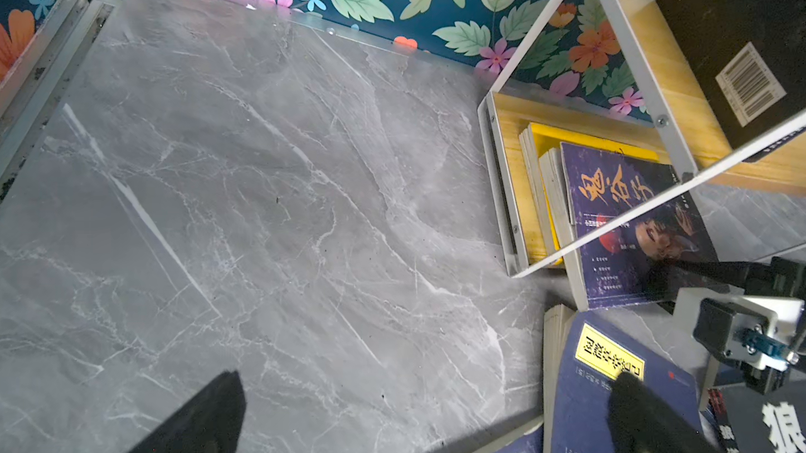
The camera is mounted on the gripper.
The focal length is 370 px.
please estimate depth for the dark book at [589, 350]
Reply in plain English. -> I'd say 13.4 inches.
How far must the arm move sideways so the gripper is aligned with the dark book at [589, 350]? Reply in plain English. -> For the dark book at [589, 350]: 5.9 inches right.
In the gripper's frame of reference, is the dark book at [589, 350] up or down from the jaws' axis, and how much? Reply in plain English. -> Move 7.6 inches down.
